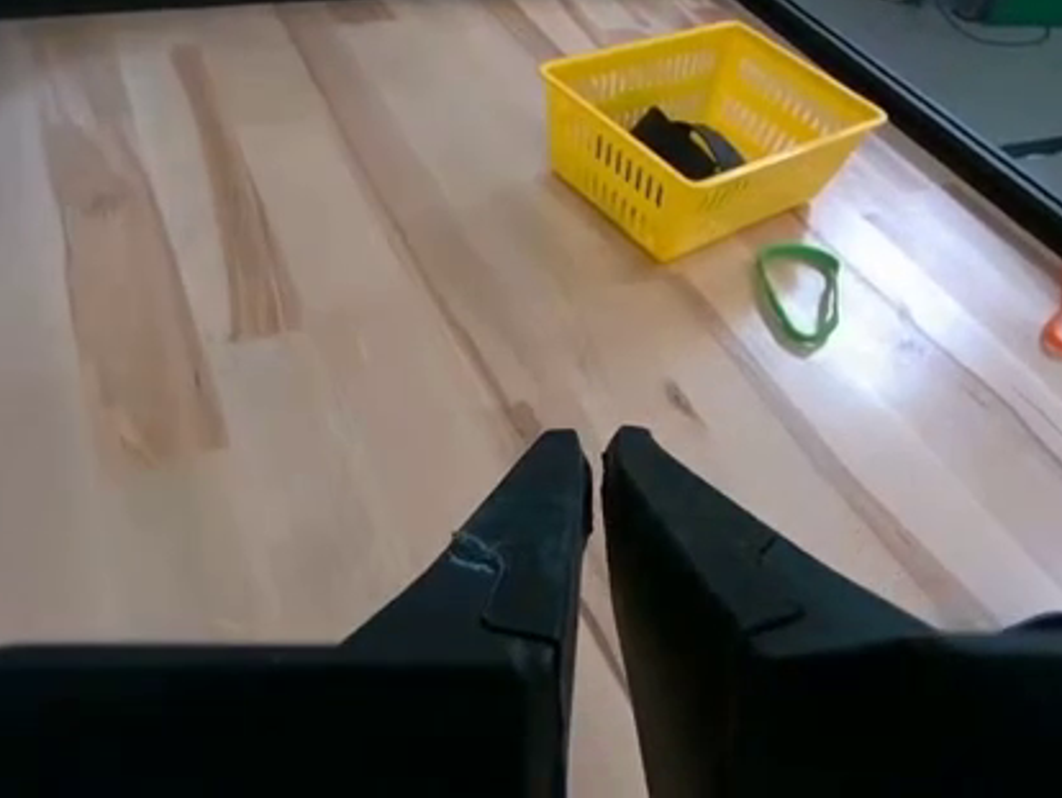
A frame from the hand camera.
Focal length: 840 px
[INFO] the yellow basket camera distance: 49.2 centimeters
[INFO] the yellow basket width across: 16.8 centimeters
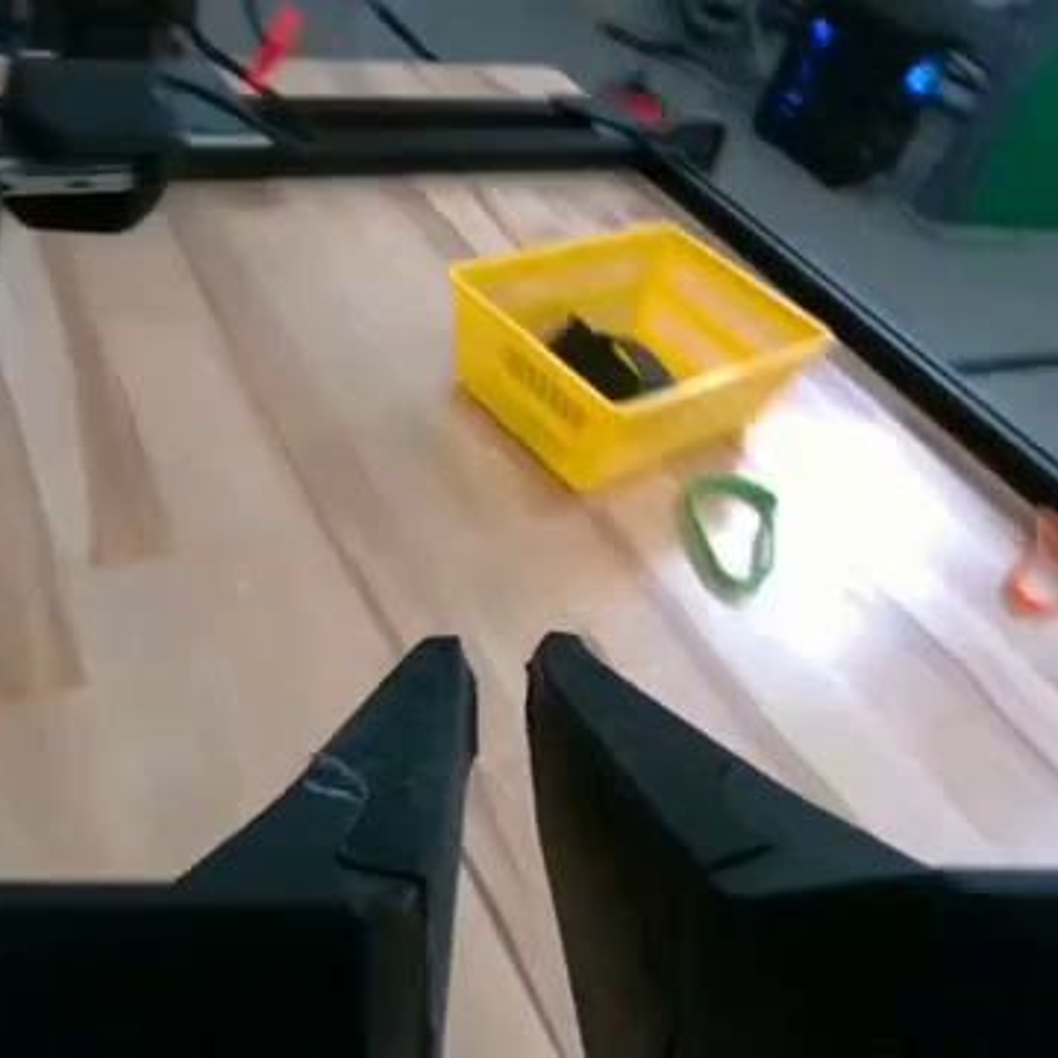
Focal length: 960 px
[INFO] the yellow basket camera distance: 50.5 centimeters
